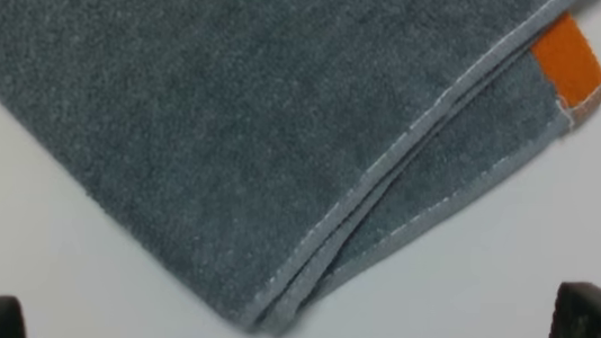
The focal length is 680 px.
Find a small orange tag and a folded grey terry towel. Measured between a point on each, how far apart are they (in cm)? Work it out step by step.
Small orange tag: at (568, 63), depth ≈ 23.5 cm
Folded grey terry towel: at (243, 86), depth ≈ 23.0 cm
Difference in the image plane ≈ 11.2 cm
Depth difference = 23.5 − 23.0 = 0.5 cm
Distance = √(difference in the image plane² + depth difference²) = √(11.2² + 0.5²) = 11.2 cm
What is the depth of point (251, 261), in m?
0.237
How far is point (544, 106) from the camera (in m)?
0.236
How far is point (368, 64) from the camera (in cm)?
23.0
